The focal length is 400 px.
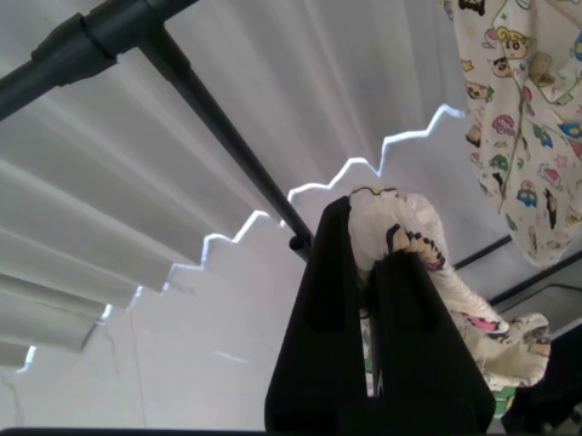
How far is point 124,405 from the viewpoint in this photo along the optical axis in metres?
1.422

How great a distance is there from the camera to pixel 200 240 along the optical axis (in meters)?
1.529

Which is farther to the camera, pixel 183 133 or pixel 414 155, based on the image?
pixel 414 155

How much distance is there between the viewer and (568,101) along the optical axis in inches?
16.81

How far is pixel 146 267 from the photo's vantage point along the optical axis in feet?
4.839

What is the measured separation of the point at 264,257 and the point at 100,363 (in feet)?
2.469

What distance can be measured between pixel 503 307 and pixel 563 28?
0.901m

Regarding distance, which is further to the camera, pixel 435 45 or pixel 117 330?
pixel 117 330

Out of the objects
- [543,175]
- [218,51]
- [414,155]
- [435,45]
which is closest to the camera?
[543,175]

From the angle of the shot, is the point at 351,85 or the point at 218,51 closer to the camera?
the point at 218,51

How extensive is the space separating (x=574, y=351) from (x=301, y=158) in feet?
3.156

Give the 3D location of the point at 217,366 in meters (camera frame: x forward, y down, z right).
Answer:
(1.356, 0.510, -0.246)

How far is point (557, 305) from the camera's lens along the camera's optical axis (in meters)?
1.038

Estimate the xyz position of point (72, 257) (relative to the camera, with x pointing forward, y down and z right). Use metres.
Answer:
(1.249, 0.122, -0.668)

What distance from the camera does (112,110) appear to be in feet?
3.187

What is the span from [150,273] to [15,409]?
77.9 cm

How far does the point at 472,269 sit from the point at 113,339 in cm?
133.6

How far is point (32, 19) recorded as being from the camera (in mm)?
764

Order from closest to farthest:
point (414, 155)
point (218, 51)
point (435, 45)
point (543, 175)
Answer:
1. point (543, 175)
2. point (218, 51)
3. point (435, 45)
4. point (414, 155)

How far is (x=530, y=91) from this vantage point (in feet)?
1.577

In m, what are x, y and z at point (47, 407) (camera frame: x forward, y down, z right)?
(1.536, 0.721, -0.917)

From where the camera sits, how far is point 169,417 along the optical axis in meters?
1.340

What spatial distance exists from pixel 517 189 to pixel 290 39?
669 mm
